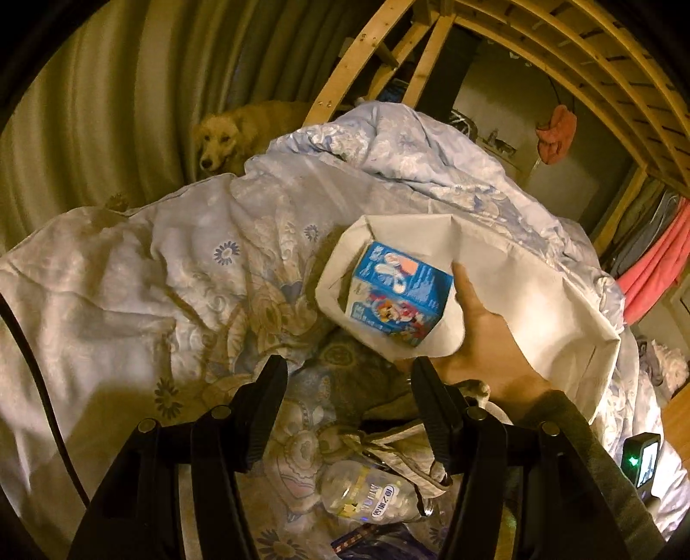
From the camera's viewpoint, the closer of the white fabric basket seen at 512,297 and the floral bedspread seen at 173,258 is the floral bedspread.
Seen from the camera, the spot at 399,212 lies at a depth of 0.46m.
The distance from the camera to the spot at 260,85 is 1.08m.
